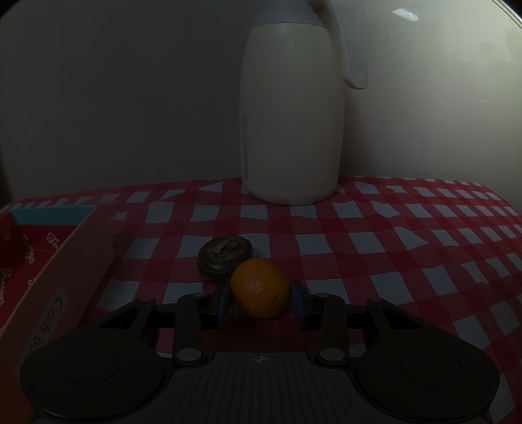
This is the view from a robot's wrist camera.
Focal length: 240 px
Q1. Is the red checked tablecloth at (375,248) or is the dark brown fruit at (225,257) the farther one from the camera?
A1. the red checked tablecloth

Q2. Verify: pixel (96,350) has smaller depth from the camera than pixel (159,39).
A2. yes

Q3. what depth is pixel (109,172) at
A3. Its depth is about 38.6 centimeters.

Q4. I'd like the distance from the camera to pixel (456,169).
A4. Roughly 41.2 centimeters.

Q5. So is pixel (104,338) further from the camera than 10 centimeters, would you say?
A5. no

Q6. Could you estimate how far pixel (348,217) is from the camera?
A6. 26.4 centimeters.

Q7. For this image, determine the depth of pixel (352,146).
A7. I'd estimate 38.8 centimeters.

